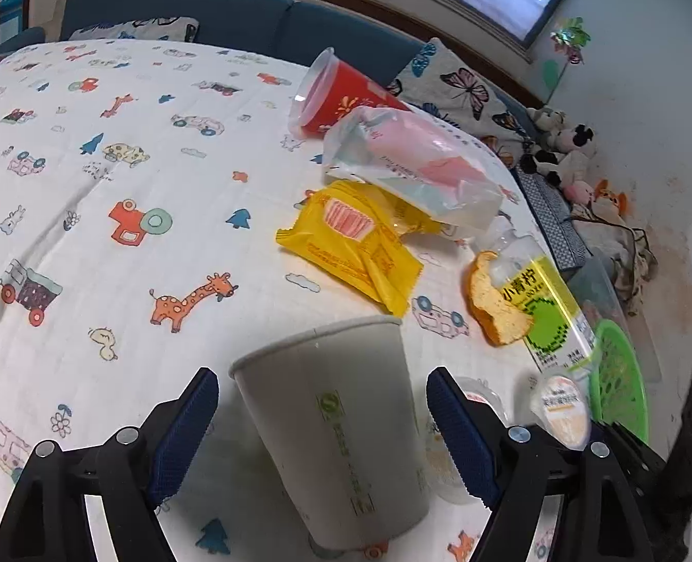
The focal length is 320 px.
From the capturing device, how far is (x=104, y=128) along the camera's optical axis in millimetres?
198

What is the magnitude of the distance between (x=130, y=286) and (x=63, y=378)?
0.064 metres

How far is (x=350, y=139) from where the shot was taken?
0.700ft

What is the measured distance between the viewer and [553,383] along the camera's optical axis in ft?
0.604

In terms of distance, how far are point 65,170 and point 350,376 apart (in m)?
0.254

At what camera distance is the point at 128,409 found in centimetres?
11.3

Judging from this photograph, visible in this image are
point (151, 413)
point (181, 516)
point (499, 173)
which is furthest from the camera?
point (499, 173)

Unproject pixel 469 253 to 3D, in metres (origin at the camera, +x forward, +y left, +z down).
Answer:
(0.286, -0.118, -0.026)

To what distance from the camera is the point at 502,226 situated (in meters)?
0.350

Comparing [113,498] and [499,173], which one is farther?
[499,173]

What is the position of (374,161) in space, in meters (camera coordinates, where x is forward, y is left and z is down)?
(0.219, -0.022, -0.087)

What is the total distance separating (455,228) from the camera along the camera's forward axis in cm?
23.5

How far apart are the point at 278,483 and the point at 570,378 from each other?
0.690 ft

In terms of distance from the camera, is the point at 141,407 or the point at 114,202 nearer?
the point at 141,407

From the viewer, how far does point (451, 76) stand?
0.920 meters

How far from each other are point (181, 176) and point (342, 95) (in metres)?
0.153

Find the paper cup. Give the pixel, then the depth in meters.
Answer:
(336, 426), 0.097 meters

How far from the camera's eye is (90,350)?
11.8 cm
